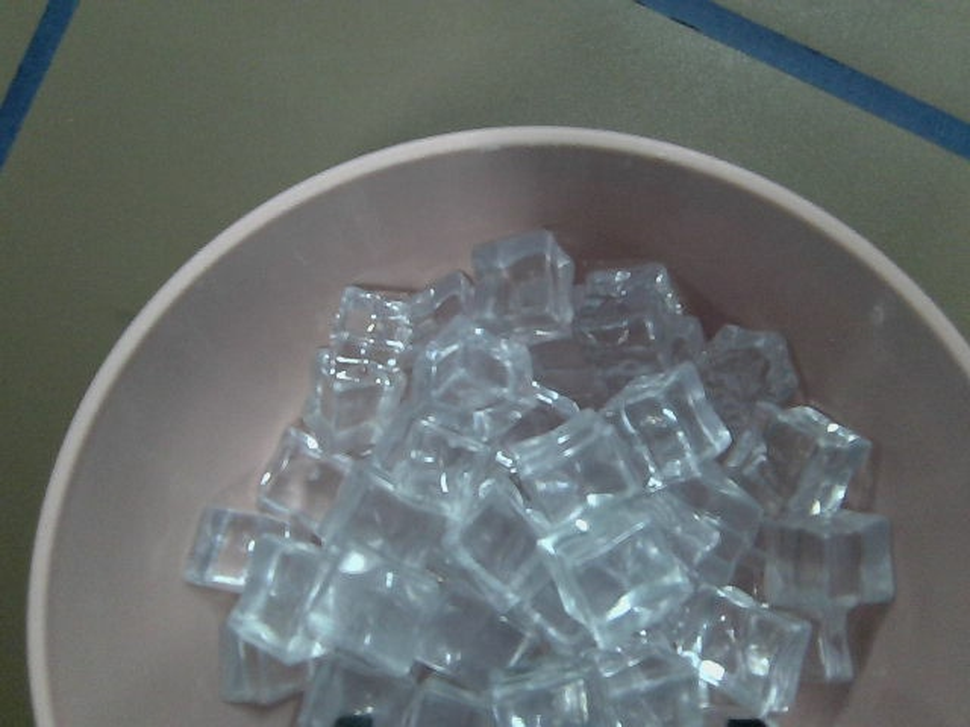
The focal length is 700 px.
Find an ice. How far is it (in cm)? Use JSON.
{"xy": [523, 271], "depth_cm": 18.0}
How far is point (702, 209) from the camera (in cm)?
14.3
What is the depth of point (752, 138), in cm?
22.5
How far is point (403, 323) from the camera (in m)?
0.185
